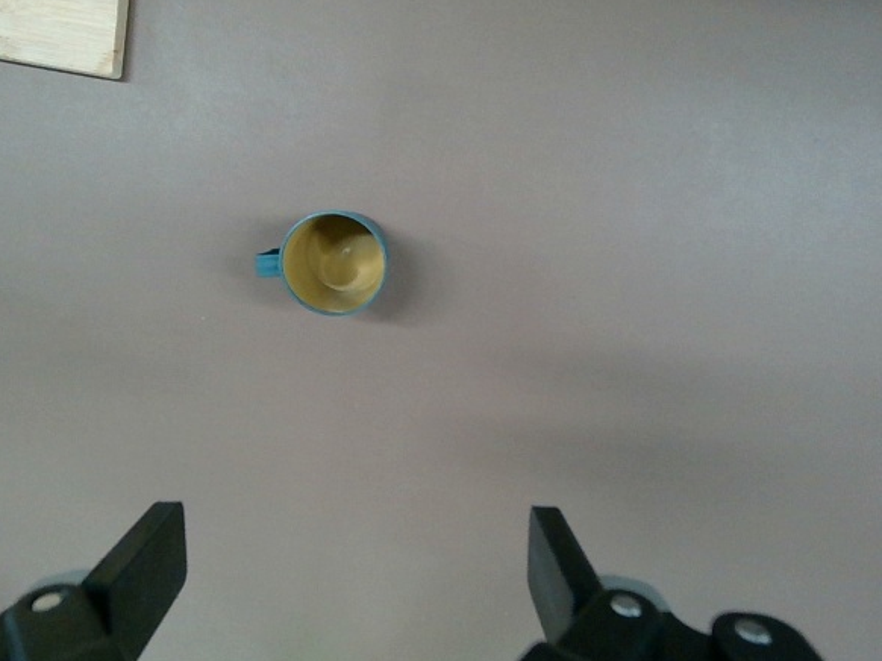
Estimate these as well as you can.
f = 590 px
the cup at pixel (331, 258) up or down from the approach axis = Up
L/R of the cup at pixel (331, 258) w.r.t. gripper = Left
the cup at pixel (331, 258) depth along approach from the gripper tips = 39.7 cm
